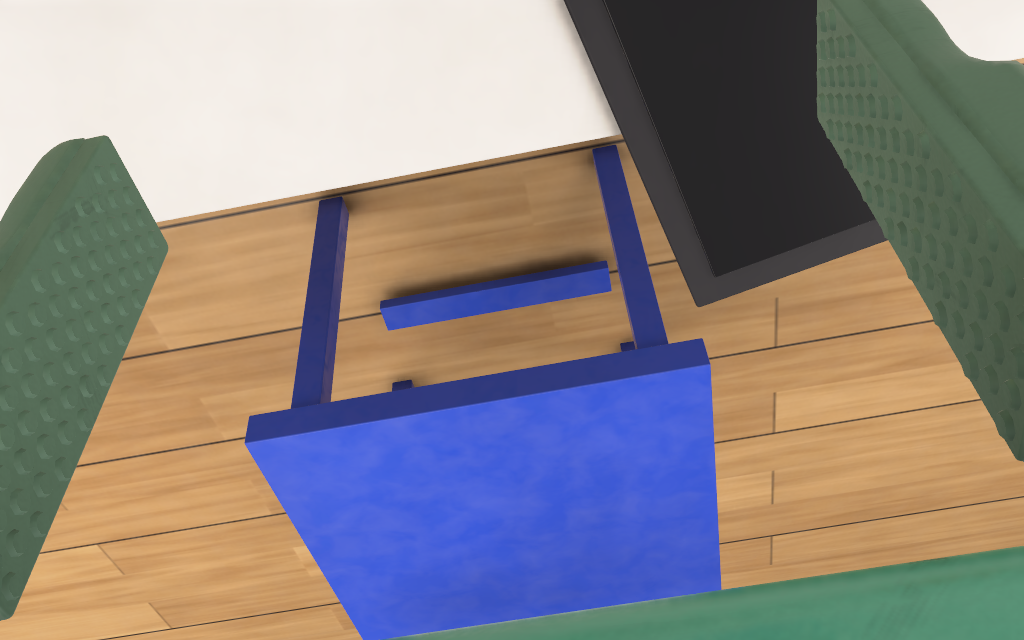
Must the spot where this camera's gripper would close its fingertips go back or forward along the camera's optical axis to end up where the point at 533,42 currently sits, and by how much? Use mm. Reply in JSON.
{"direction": "forward", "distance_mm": 275}

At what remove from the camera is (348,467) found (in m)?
1.05

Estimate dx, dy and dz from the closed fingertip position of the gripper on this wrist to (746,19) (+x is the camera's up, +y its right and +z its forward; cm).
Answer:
(10.0, 10.8, 26.4)

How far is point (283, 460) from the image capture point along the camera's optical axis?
3.384 feet

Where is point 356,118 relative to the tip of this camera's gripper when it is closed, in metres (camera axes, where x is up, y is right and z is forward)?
(0.064, -0.065, 0.296)

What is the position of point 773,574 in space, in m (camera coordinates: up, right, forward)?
(-0.585, 0.601, 2.168)

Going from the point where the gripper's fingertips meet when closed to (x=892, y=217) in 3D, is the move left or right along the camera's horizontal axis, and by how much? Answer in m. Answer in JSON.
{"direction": "right", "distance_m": 0.054}

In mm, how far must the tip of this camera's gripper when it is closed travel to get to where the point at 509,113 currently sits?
307

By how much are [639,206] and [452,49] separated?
40.16 inches

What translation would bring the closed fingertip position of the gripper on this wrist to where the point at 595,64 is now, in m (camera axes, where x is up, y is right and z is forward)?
(0.084, 0.044, 0.276)

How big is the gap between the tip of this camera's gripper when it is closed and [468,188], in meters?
1.24

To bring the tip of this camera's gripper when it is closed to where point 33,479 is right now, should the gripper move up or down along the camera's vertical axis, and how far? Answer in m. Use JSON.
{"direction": "down", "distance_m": 0.048}

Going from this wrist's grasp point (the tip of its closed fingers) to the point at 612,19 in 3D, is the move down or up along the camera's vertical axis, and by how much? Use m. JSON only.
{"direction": "up", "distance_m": 0.099}

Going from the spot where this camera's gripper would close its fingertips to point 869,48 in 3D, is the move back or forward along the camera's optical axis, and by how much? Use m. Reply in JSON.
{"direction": "back", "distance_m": 0.030}

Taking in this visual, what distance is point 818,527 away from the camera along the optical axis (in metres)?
2.05

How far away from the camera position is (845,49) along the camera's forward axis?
0.395ft

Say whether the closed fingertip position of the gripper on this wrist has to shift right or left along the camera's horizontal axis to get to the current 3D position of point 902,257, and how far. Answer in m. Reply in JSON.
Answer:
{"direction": "right", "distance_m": 0.055}

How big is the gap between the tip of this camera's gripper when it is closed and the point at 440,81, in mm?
297

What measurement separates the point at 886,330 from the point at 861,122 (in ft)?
5.34

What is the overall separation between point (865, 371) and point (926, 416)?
0.21 m
